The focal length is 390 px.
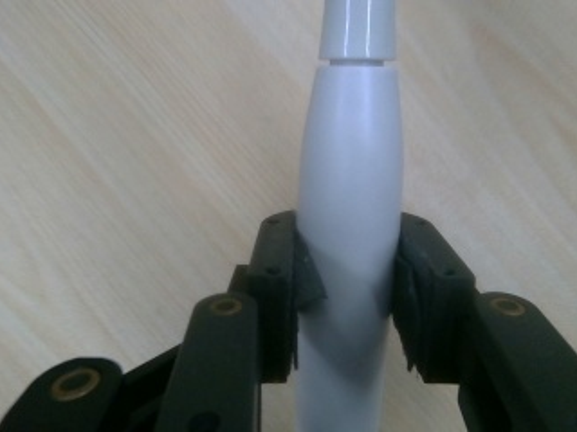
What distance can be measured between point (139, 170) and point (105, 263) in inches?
1.53

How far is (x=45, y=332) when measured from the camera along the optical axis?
0.16 m

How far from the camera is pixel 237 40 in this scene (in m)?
0.15

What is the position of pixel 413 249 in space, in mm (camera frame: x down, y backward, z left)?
(7, -85, -28)

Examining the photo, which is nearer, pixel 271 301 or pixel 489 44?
pixel 271 301

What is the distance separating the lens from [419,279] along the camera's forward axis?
0.263 feet

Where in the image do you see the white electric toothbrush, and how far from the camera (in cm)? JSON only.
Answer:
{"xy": [347, 171], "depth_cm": 8.0}

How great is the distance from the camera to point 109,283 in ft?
0.51

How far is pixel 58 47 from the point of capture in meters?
0.15

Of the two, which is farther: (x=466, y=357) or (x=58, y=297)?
(x=58, y=297)

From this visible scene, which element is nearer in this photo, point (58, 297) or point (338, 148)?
point (338, 148)

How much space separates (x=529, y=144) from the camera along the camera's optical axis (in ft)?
0.47

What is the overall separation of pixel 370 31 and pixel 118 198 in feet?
0.39

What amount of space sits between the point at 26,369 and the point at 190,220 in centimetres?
8.9

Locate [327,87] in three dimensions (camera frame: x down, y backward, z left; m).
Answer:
(-0.026, -0.079, -0.008)

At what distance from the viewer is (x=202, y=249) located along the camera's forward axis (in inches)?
6.01

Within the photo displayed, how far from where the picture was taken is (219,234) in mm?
152

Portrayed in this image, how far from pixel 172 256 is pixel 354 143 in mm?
99
